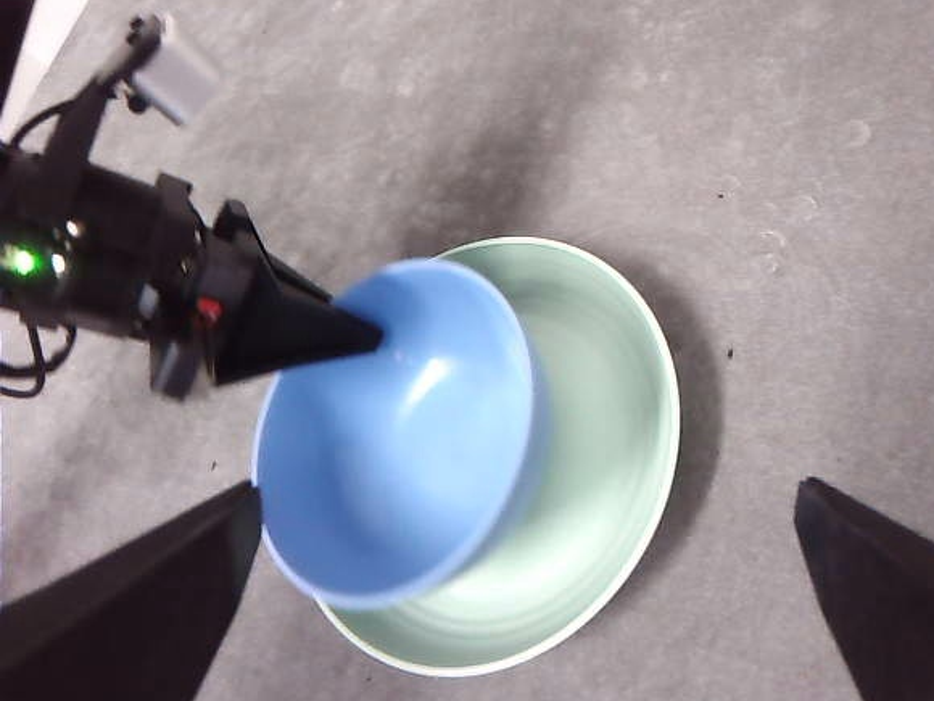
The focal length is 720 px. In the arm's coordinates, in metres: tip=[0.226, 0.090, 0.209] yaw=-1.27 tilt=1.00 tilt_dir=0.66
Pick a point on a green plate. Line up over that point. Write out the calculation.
Green plate: at (567, 556)
Going straight down, the gripper lands at: (774, 643)
Gap right in the image: about -0.079 m
Gap up in the image: about 0.037 m
Image right, in the arm's axes = (cos(yaw), sin(yaw)) = (cos(-1.27), sin(-1.27)) = (0.296, -0.955)
Image up, in the arm's axes = (-sin(yaw), cos(yaw)) = (0.955, 0.296)
Move = gap right * image right + gap up * image up = -0.079 * (0.296, -0.955) + 0.037 * (0.955, 0.296) = (0.012, 0.086) m
New position = tip + move = (0.226, 0.090) + (0.012, 0.086) = (0.238, 0.176) m
Distance to move = sqrt(0.012^2 + 0.086^2) = 0.087 m
Already lined up (within 0.02 m)? 0.087 >= 0.02, so no
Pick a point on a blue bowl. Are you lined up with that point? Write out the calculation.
Blue bowl: at (395, 452)
Going straight down, the gripper lands at: (774, 643)
Gap right in the image: about -0.153 m
Gap up in the image: about 0.086 m
Image right, in the arm's axes = (cos(yaw), sin(yaw)) = (cos(-1.27), sin(-1.27)) = (0.296, -0.955)
Image up, in the arm's axes = (-sin(yaw), cos(yaw)) = (0.955, 0.296)
Move = gap right * image right + gap up * image up = -0.153 * (0.296, -0.955) + 0.086 * (0.955, 0.296) = (0.037, 0.172) m
New position = tip + move = (0.226, 0.090) + (0.037, 0.172) = (0.263, 0.262) m
Distance to move = sqrt(0.037^2 + 0.172^2) = 0.176 m
Lined up (within 0.02 m)? 0.176 >= 0.02, so no
